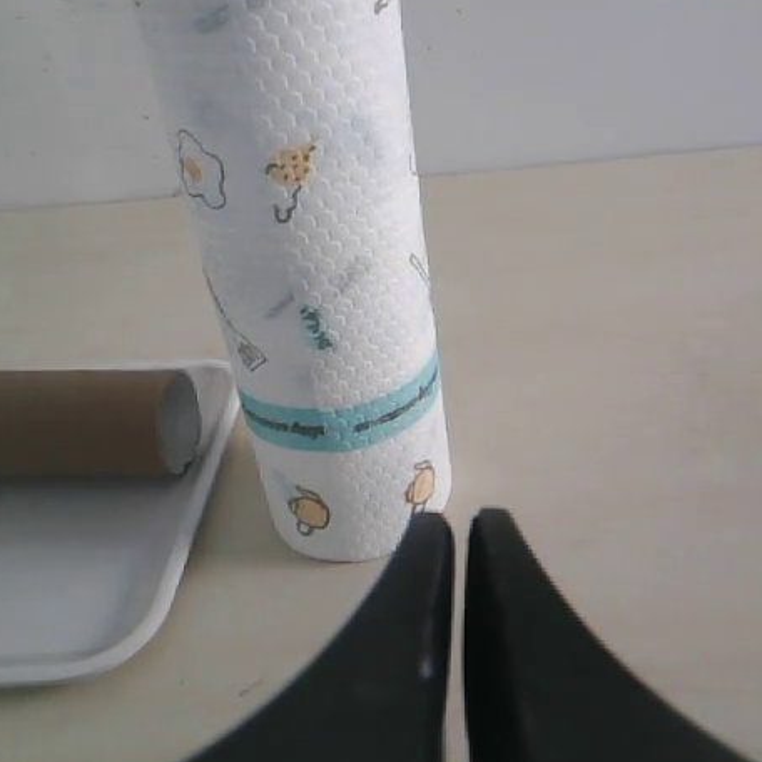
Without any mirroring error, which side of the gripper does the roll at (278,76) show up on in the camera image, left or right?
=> Left.
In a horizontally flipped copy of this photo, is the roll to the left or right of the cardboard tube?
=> Left.
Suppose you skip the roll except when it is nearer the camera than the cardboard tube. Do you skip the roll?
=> No.
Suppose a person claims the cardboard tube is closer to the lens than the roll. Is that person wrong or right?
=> Wrong.
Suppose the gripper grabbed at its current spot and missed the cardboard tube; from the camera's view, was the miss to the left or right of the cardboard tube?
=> Right.
